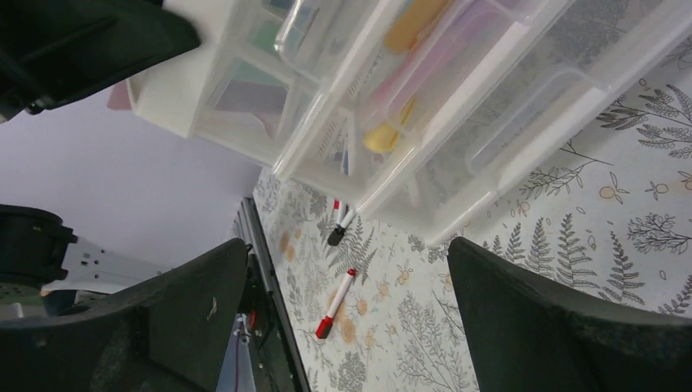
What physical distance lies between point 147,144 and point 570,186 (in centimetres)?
79.2

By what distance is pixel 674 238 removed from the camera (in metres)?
0.196

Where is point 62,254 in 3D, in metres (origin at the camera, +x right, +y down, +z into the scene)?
(-0.349, 0.066, 0.424)

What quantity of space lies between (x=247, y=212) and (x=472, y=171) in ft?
2.264

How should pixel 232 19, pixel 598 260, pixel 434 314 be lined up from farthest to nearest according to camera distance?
pixel 434 314 → pixel 598 260 → pixel 232 19

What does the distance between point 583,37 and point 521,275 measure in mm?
232

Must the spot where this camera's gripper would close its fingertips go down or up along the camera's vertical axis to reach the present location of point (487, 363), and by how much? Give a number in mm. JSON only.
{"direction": "down", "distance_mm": 32}

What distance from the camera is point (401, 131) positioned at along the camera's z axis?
8.98 inches

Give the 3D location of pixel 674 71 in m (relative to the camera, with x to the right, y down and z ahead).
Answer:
(0.197, -0.078, 0.212)

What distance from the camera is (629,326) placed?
5.3cm

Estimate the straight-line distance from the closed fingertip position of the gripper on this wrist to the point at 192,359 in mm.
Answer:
72

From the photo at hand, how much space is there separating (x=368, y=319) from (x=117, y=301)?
34.8 centimetres

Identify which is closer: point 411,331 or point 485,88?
point 485,88

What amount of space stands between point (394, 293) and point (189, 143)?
0.625 metres

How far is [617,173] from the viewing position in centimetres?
22.5

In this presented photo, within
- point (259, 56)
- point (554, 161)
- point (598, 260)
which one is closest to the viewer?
point (259, 56)

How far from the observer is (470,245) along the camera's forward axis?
0.126m

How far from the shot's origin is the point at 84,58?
0.553ft

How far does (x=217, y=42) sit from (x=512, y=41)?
149mm

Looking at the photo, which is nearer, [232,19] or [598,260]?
[232,19]

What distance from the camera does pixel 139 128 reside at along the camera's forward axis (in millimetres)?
736

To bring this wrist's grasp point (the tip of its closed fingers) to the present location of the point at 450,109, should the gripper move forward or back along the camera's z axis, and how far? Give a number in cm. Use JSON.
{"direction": "forward", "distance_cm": 5.5}

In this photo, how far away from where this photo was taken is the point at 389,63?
0.211 metres

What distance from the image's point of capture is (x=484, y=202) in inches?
9.79

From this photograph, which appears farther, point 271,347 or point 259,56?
point 271,347

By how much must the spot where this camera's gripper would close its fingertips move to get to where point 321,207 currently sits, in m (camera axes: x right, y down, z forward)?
(-0.043, -0.006, 0.402)

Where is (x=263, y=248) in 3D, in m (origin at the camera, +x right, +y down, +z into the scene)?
(-0.180, 0.102, 0.739)
